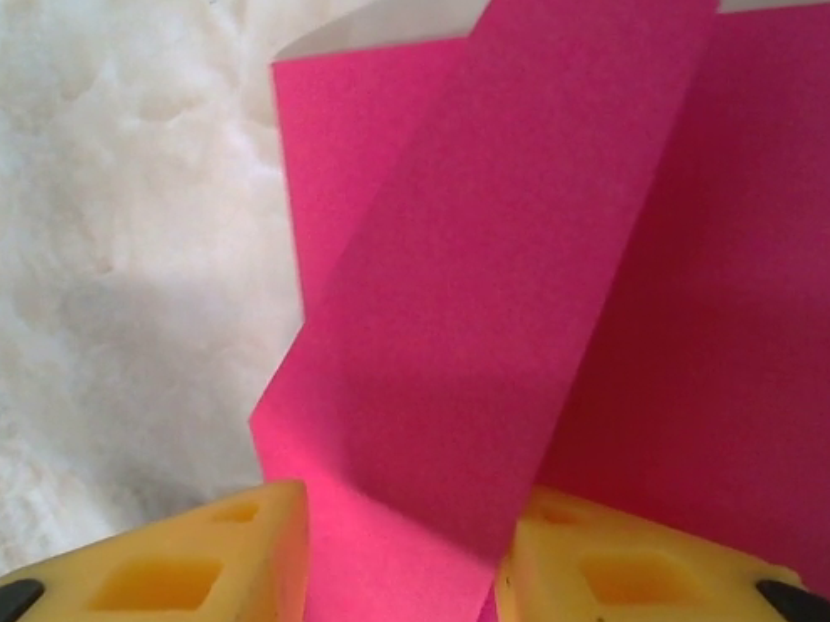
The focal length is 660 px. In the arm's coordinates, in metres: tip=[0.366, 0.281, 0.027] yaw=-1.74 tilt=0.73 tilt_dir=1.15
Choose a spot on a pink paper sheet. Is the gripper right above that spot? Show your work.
Pink paper sheet: pixel (750, 409)
Where the gripper would land: (469, 459)
Error right in the image ≈ 0.038 m
Error up in the image ≈ 0.023 m
Image right, in the arm's axes = (cos(yaw), sin(yaw)) = (cos(-1.74), sin(-1.74)) = (-0.168, -0.986)
Image up, in the arm's axes = (-sin(yaw), cos(yaw)) = (0.986, -0.168)
Move = error right × image right + error up × image up = 0.038 × (-0.168, -0.986) + 0.023 × (0.986, -0.168) = (0.016, -0.041) m
New position = tip + move = (0.366, 0.281) + (0.016, -0.041) = (0.382, 0.240) m
Distance to move = √(0.016² + (-0.041)²) = 0.044 m
Lined up (within 0.02 m)? 0.044 ≥ 0.02, so no
